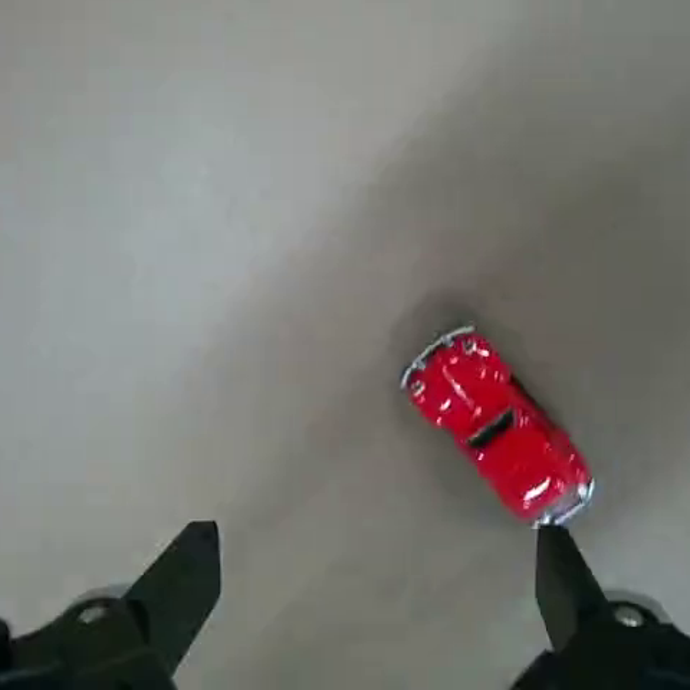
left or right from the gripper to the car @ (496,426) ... right
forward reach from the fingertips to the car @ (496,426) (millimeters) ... 99
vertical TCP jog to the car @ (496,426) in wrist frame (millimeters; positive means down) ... -5
